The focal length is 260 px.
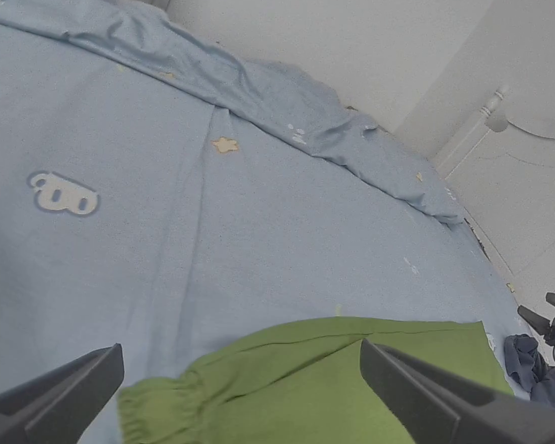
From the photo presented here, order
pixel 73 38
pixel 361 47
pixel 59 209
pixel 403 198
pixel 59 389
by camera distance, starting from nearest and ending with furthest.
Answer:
pixel 59 389
pixel 59 209
pixel 73 38
pixel 403 198
pixel 361 47

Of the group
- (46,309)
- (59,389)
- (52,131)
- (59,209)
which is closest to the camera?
(59,389)

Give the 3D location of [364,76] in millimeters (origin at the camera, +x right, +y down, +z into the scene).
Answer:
(514, -823, 1362)

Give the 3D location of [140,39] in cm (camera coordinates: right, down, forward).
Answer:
(-21.6, -30.2, 33.6)

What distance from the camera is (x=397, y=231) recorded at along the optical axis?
424 millimetres

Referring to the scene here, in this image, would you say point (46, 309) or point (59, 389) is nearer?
point (59, 389)

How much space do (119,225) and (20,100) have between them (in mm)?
177

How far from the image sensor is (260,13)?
1.081 metres

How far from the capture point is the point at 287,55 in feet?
4.070

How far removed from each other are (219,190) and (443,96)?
166.6 cm

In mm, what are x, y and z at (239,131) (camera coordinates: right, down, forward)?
(-51, -126, 348)

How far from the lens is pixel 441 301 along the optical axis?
0.344 m

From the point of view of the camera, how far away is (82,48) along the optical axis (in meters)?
0.288

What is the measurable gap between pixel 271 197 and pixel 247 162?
0.187ft

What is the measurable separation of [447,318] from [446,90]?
1.535 meters

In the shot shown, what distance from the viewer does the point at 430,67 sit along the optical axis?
134.7 cm

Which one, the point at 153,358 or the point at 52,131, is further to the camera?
the point at 52,131

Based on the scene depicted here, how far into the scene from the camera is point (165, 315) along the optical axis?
127mm

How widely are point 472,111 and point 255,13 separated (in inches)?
46.88

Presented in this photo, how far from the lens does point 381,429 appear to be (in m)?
0.145

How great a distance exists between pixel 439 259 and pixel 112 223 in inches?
20.89

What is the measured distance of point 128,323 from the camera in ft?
0.369

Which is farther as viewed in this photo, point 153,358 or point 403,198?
point 403,198
